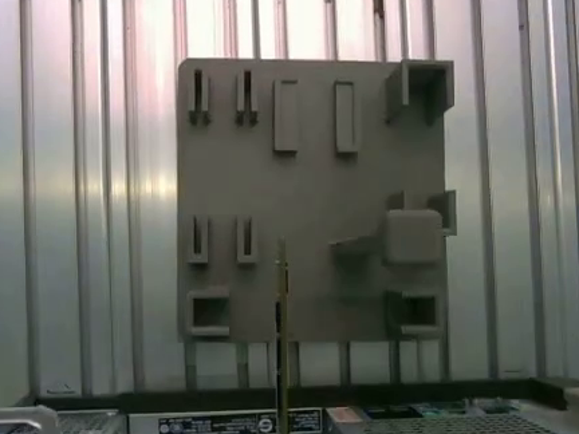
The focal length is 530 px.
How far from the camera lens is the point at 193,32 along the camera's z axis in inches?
16.74

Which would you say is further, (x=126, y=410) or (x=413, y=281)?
(x=413, y=281)

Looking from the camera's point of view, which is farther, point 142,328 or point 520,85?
point 520,85

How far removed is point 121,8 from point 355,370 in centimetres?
33.7

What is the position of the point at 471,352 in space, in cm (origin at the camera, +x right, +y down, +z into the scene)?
(14.2, 10.7, 42.1)

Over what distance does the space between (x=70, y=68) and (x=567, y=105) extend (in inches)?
15.67

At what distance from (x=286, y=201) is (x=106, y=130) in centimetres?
14.9

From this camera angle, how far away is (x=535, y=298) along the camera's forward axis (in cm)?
43.2

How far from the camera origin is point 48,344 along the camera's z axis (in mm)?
382

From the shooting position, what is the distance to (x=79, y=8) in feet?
1.38

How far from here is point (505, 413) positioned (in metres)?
0.36

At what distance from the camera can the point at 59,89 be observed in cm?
40.7

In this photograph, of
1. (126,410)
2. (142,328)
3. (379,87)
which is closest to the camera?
(126,410)

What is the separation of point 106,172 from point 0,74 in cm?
11.2

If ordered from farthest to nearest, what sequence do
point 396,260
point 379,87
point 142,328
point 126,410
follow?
point 379,87 > point 142,328 > point 126,410 > point 396,260

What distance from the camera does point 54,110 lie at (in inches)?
15.92

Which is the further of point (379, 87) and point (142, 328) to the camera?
point (379, 87)

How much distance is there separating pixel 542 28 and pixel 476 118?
0.309ft

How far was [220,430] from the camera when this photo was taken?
37.3cm

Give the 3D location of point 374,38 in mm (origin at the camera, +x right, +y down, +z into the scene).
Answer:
(67, -142, 443)

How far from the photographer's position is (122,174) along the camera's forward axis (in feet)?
1.33

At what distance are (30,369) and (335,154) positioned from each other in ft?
0.93

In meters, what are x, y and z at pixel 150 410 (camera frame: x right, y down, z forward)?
(-0.101, 0.141, 0.370)
